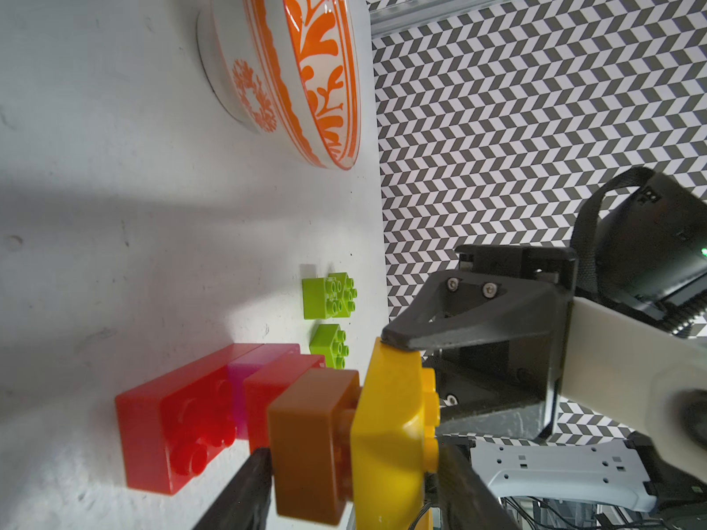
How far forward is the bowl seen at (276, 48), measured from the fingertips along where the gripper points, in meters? Along the tool axis, the bowl seen at (276, 48) sits beyond the tool tip by 0.074 m.
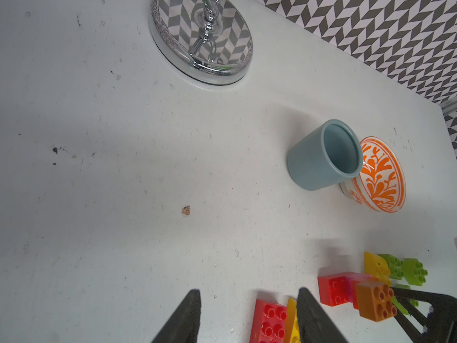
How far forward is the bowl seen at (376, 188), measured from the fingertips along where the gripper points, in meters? Along the tool axis, the bowl seen at (376, 188) sits beyond the tool tip by 0.241 m.
